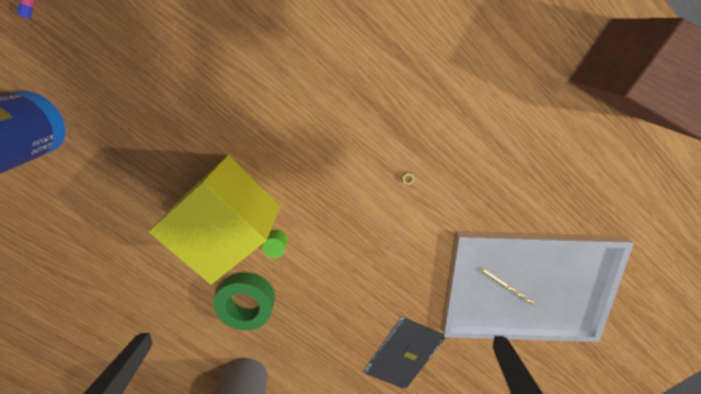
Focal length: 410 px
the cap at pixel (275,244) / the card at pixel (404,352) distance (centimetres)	18.6
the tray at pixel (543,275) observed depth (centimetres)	38.5
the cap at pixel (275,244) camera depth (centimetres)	35.9
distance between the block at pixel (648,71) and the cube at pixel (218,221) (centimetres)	29.7
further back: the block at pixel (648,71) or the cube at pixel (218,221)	cube
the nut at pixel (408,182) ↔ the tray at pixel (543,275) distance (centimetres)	16.3
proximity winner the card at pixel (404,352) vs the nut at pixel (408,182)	nut
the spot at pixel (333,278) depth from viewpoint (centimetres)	39.3
